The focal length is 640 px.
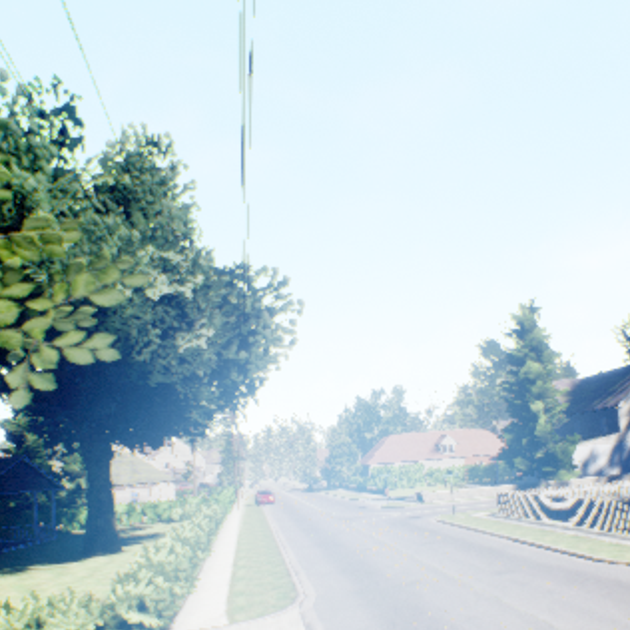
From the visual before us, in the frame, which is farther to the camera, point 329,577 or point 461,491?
point 461,491

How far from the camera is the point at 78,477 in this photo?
55.5m

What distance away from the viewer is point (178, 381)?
86.5ft

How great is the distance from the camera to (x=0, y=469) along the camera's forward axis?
39.2 m

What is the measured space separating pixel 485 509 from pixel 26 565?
1018 inches

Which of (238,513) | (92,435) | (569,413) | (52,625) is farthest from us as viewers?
(569,413)

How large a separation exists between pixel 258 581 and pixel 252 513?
116ft

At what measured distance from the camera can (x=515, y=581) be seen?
15764mm

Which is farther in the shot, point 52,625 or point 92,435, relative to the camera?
point 92,435

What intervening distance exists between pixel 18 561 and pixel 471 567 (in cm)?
2514

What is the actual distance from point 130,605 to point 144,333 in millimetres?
12249

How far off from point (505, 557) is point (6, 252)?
66.7 feet

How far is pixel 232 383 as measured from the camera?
113ft

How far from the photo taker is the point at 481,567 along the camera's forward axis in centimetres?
1835

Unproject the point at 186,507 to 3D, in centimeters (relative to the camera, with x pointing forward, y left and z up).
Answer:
(5204, 1050, -1626)

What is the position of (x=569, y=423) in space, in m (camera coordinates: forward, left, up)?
(64.21, -27.00, -11.73)

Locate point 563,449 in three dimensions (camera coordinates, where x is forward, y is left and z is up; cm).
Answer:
(4929, -2035, -1116)

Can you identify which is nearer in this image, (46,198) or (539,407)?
(46,198)

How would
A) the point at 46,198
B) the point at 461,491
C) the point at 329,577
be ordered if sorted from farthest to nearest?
the point at 461,491 → the point at 46,198 → the point at 329,577

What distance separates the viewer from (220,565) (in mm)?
23656

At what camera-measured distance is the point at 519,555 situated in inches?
784

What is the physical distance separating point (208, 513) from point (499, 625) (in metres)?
29.8

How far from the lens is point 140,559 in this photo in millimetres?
17637
